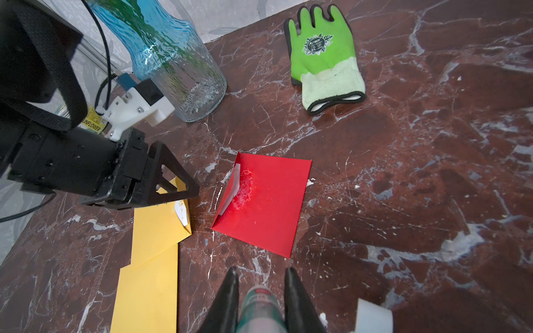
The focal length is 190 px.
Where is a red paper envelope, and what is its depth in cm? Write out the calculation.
Position in the image: (258, 212)
Opposite edges: (250, 243), (280, 157)
Span in pixels = sqrt((280 - 250)**2 + (243 - 157)**2) = 91 px
Actual span ~ 10.9 cm
Distance from the camera = focal length * actual span / span in pixels = 190 * 10.9 / 91 = 22.8 cm
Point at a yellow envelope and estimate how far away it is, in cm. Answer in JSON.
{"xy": [145, 312], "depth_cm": 23.3}
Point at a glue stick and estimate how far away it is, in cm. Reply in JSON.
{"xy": [261, 319], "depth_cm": 6.4}
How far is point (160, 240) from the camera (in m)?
0.274
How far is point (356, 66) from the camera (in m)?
0.256
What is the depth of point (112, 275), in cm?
28.5
